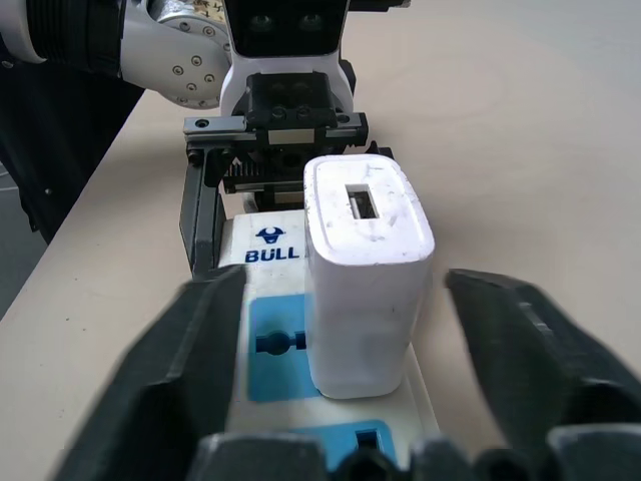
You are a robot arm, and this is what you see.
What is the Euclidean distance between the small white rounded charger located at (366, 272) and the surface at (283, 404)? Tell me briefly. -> Just about 2.0in.
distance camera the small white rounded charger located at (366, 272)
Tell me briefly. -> Approximately 3.5in.
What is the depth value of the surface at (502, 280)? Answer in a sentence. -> The camera is 3.6in from the surface at (502, 280).
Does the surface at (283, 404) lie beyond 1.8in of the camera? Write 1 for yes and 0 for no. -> 1
